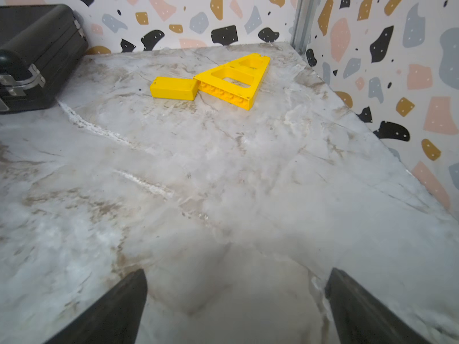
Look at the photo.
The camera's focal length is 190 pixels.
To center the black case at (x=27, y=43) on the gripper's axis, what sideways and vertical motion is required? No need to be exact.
left: 25 cm, then up: 11 cm

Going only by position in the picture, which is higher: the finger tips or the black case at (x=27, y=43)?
the black case at (x=27, y=43)

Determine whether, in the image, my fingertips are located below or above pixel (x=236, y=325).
above

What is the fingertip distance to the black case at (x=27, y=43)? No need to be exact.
34 cm

